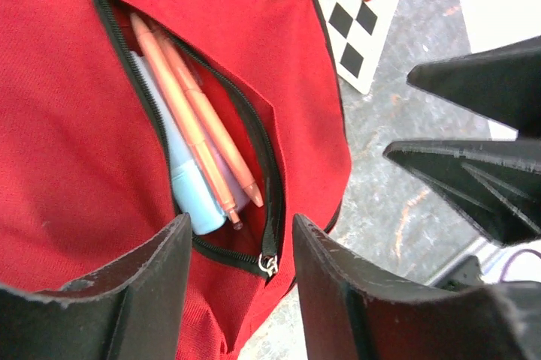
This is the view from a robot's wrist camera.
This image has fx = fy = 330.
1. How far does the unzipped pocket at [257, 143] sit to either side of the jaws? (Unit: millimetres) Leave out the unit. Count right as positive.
9
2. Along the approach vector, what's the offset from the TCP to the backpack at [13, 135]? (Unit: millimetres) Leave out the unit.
23
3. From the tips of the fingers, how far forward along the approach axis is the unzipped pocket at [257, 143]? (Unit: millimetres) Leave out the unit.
68
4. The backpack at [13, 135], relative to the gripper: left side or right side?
left
